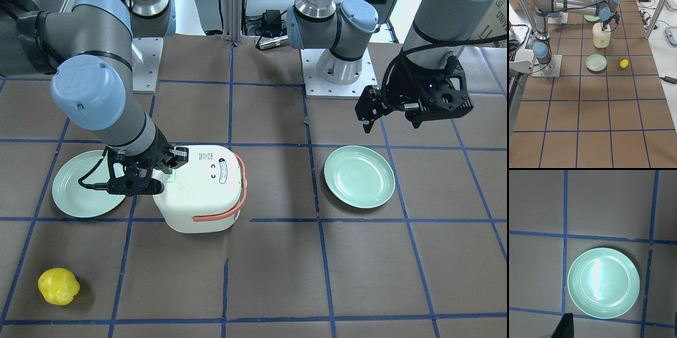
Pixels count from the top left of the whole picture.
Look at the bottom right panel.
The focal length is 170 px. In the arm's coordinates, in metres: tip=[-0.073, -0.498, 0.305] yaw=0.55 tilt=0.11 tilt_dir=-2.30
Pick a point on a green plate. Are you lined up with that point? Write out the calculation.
Green plate: at (603, 282)
Going straight down, the gripper lands at: (625, 262)
Offset right in the image ≈ -0.063 m
Offset up in the image ≈ -0.063 m
Image right, in the arm's axes = (cos(yaw), sin(yaw)) = (cos(0.55), sin(0.55)) = (0.853, 0.523)
Image up, in the arm's axes = (-sin(yaw), cos(yaw)) = (-0.523, 0.853)
Move = offset right × image right + offset up × image up = -0.063 × (0.853, 0.523) + (-0.063) × (-0.523, 0.853) = (-0.021, -0.087) m
Goal = tip + move = (-0.073, -0.498) + (-0.021, -0.087) = (-0.094, -0.585) m
Length of the move = √((-0.021)² + (-0.087)²) = 0.089 m
Lined up (within 0.02 m)? 0.089 ≥ 0.02, so no
